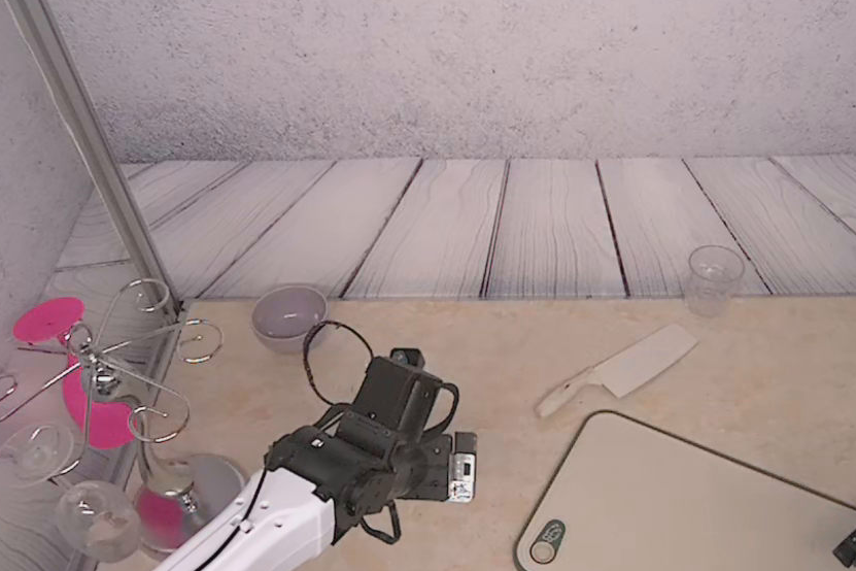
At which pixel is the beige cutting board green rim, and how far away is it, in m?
(730, 566), 0.939 m
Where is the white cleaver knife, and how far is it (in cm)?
(622, 372), 114.3 cm
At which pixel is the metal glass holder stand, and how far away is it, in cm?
(113, 359), 78.3 cm
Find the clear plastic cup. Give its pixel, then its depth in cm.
(714, 268), 122.1 cm
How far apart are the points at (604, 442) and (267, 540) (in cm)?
61.4
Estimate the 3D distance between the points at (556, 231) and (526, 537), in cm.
46.6
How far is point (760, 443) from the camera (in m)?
1.065
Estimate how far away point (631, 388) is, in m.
1.123
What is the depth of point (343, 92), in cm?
101.2
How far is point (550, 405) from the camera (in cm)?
109.0
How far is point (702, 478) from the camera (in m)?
1.019
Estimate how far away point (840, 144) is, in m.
1.068
